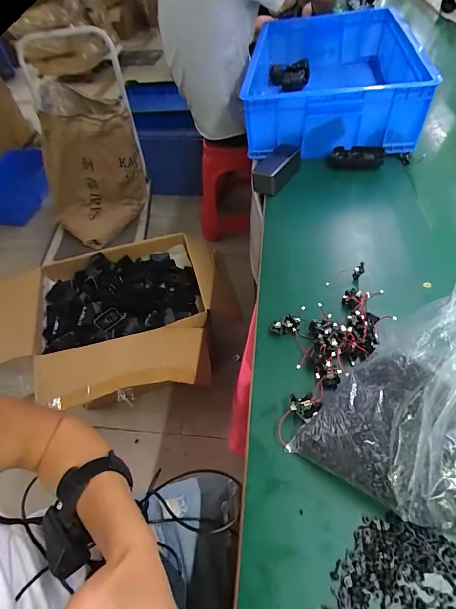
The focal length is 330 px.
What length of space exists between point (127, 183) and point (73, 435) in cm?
132.9

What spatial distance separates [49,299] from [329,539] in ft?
3.298

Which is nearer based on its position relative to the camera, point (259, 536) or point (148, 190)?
point (259, 536)

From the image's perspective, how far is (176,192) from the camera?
197.5 cm

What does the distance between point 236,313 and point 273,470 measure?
96.2 centimetres

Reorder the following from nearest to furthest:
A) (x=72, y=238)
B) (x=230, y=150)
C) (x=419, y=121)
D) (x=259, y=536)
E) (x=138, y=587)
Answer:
1. (x=138, y=587)
2. (x=259, y=536)
3. (x=419, y=121)
4. (x=230, y=150)
5. (x=72, y=238)

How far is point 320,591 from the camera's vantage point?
299mm

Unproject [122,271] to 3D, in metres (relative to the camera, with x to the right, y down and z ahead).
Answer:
(-0.369, -0.117, 1.144)

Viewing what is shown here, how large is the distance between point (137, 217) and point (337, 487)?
154.1 cm

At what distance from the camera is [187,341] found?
3.147ft

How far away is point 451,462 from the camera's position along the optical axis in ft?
0.995

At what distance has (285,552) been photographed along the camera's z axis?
0.323 m

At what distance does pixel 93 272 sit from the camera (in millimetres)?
1105

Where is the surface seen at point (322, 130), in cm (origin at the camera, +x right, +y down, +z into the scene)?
(20.8, -38.2, 71.9)

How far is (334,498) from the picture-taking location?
0.347 meters

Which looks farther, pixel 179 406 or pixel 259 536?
pixel 179 406

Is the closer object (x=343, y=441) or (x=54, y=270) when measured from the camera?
(x=343, y=441)

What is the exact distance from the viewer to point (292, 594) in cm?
30.2

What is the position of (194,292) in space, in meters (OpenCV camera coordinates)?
(-0.110, -0.039, 1.074)

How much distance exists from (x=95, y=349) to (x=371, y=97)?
878 mm

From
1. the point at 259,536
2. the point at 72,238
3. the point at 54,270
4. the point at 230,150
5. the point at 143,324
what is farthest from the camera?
the point at 72,238

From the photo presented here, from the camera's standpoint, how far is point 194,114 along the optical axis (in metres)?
1.368

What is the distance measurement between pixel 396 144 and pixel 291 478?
72.6cm
